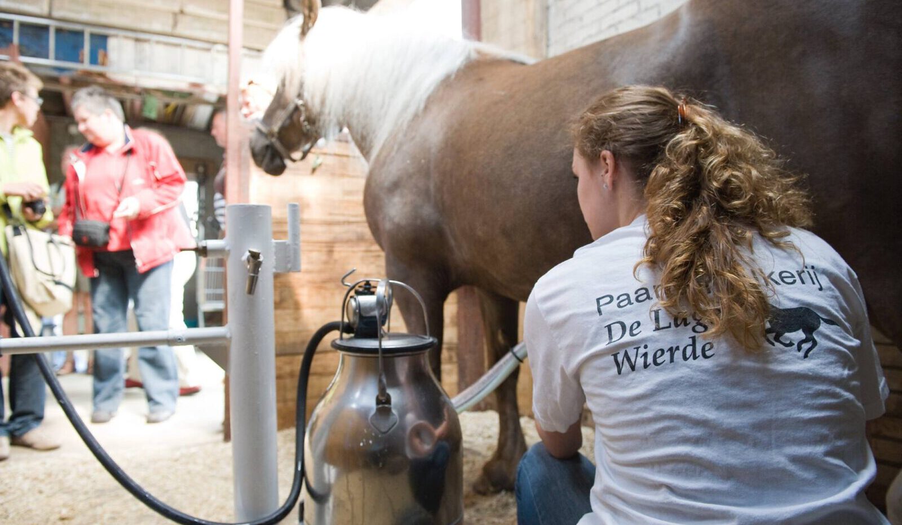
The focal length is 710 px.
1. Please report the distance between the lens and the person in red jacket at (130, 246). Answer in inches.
about 120.3 in
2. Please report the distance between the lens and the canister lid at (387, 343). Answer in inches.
about 57.5 in
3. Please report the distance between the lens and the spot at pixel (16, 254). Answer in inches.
about 109.3 in
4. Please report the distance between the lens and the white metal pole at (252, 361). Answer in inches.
about 62.4 in
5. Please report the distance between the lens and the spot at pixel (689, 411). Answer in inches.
about 43.5 in
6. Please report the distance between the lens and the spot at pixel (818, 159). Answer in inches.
about 59.1 in
